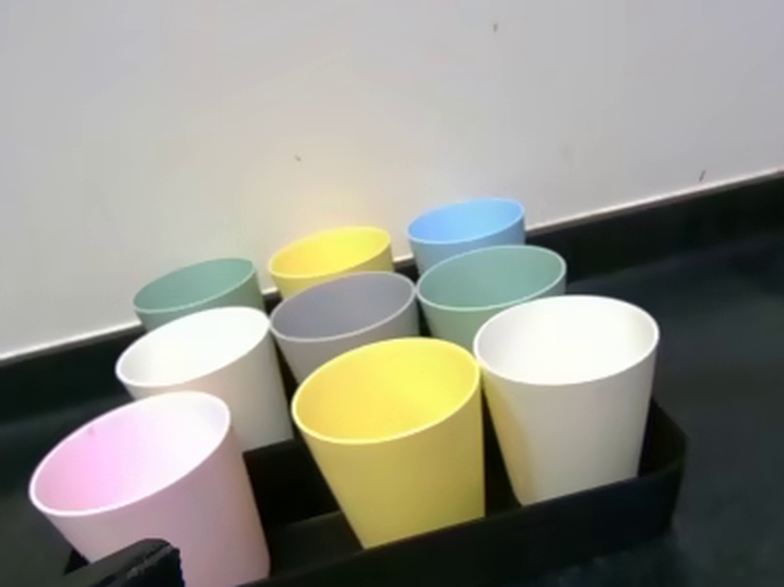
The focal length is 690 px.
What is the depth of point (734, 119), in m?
0.497
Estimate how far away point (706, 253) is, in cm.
53.8
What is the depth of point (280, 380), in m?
0.366
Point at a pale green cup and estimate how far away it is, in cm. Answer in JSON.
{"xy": [482, 282], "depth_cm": 38.6}
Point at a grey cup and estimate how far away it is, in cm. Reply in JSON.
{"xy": [354, 310], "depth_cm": 38.4}
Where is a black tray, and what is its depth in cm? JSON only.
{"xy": [335, 583], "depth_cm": 27.2}
